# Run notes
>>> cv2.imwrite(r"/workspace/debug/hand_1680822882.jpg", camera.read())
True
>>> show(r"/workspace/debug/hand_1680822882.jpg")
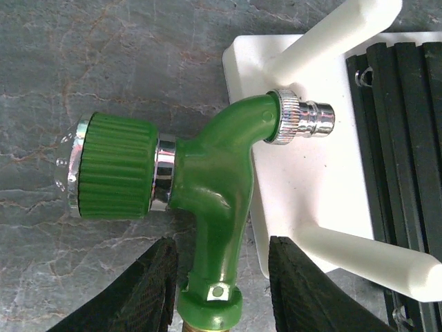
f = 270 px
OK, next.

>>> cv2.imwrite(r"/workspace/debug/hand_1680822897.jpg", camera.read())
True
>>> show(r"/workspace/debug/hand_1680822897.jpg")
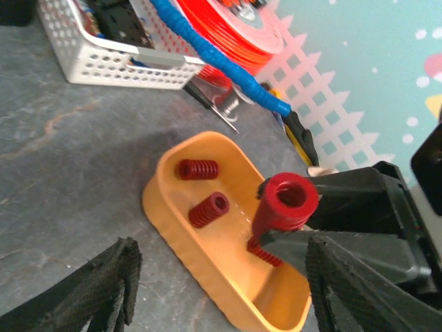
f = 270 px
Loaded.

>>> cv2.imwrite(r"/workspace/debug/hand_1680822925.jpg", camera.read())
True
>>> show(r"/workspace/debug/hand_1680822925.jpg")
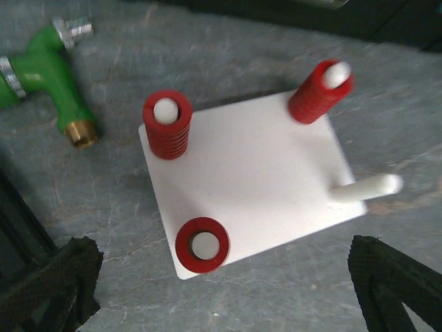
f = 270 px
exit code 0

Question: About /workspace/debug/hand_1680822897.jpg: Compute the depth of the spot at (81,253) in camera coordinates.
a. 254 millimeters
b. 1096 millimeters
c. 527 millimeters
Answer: a

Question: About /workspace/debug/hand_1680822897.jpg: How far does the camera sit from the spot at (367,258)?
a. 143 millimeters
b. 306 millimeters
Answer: a

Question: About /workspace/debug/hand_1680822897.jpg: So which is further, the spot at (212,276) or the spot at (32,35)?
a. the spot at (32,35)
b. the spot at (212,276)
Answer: a

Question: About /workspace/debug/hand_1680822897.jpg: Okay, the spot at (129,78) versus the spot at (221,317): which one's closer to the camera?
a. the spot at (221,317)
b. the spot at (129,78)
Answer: a

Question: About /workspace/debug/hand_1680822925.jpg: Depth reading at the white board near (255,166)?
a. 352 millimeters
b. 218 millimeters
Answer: b

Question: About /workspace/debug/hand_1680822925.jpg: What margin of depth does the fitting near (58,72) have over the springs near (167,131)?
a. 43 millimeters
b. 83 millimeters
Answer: a

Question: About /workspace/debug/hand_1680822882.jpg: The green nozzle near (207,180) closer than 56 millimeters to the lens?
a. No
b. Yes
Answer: a

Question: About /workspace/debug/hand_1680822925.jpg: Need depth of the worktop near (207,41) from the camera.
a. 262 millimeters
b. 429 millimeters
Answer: a

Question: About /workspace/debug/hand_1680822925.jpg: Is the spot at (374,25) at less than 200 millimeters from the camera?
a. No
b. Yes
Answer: a

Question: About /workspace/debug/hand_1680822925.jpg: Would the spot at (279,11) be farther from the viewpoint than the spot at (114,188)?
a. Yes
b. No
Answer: a

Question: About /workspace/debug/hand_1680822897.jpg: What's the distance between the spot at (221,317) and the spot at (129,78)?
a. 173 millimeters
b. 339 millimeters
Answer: b

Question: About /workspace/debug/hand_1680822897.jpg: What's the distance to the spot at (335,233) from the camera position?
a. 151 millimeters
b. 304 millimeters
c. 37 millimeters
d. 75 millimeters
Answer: a

